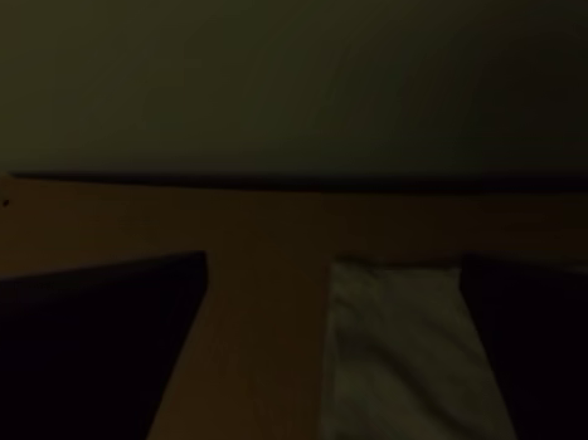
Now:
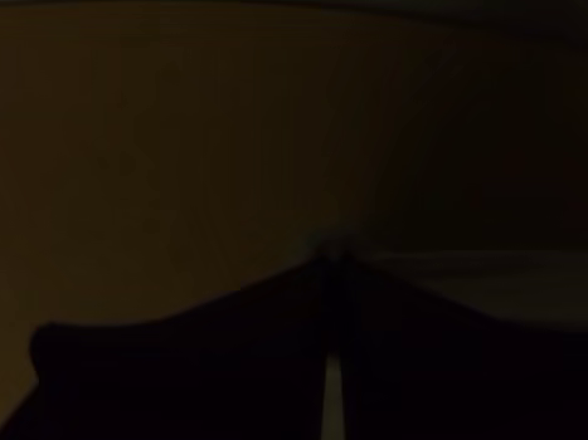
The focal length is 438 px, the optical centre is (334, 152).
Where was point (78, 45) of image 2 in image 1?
[90, 224]
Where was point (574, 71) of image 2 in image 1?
[515, 215]
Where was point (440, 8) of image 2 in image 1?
[389, 176]
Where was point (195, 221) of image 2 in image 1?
[189, 371]
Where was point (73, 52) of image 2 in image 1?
[87, 229]
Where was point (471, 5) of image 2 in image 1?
[416, 170]
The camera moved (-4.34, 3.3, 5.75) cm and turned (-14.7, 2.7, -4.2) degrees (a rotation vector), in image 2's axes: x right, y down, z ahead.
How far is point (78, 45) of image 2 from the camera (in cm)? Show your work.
Same point in image 1: (90, 224)
Lens distortion: too large to triangulate
Depth by eye ~ 23.7 cm
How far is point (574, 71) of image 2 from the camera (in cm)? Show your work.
Same point in image 1: (515, 215)
Lens distortion: too large to triangulate
Depth by eye ~ 26.7 cm
